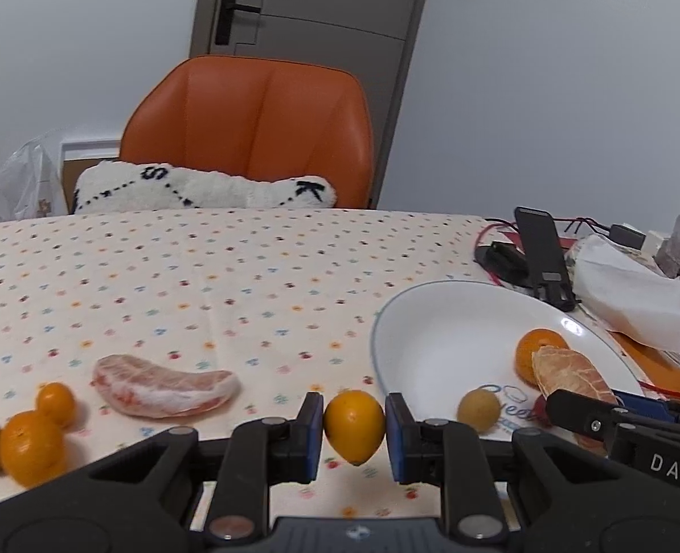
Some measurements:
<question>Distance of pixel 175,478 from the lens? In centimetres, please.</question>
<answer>7</answer>
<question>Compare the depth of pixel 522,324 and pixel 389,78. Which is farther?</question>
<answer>pixel 389,78</answer>
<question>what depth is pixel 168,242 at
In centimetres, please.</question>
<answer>39</answer>
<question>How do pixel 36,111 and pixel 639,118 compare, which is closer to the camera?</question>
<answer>pixel 639,118</answer>
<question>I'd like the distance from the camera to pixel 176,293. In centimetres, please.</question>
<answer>32</answer>
